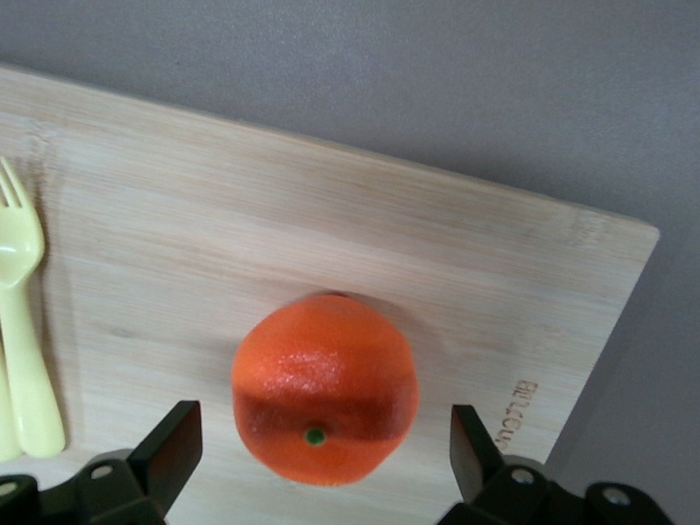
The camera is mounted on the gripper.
<question>Which is farther out, the board or the orange?
A. the orange
B. the board</question>
<answer>B</answer>
<question>How wide is the orange, so I know how far to open the claw?
A. 0.18 m
B. 0.05 m
C. 0.07 m
D. 0.11 m</question>
<answer>C</answer>
<question>What depth would a depth sensor at the camera report for the pale yellow fork?
A. 0.20 m
B. 0.28 m
C. 0.14 m</question>
<answer>A</answer>
